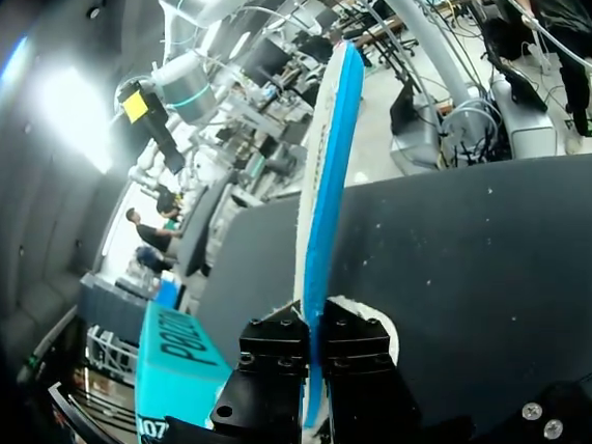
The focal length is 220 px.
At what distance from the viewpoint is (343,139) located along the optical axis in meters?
0.073

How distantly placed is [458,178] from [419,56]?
240.5 centimetres

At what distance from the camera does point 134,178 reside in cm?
113.5

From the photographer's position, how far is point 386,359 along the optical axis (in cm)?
6.5

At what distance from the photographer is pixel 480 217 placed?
137 mm

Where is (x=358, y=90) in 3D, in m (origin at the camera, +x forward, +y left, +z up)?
(0.070, -0.023, 0.050)

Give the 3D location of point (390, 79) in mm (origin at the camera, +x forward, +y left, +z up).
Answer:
(1758, -942, 1482)

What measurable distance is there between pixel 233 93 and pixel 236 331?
6.225ft

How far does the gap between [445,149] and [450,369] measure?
0.913 meters

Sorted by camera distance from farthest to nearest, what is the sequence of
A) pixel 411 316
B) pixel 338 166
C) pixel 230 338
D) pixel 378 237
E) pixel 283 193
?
1. pixel 283 193
2. pixel 230 338
3. pixel 378 237
4. pixel 411 316
5. pixel 338 166

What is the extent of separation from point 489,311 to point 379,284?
0.109 m

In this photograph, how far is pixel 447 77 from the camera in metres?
0.537

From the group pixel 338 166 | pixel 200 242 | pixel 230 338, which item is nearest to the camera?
pixel 338 166

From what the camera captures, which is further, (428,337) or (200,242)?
(200,242)

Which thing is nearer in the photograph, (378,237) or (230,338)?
(378,237)

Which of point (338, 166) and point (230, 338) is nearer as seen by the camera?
point (338, 166)

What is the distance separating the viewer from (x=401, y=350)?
0.467 feet

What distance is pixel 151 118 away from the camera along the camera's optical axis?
232 mm

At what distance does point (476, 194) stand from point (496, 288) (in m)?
0.088

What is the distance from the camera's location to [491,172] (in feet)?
0.457

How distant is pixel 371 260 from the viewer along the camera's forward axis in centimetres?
21.4

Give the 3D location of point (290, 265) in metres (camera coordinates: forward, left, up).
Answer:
(0.321, 0.008, -0.064)

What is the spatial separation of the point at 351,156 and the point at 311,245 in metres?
1.726
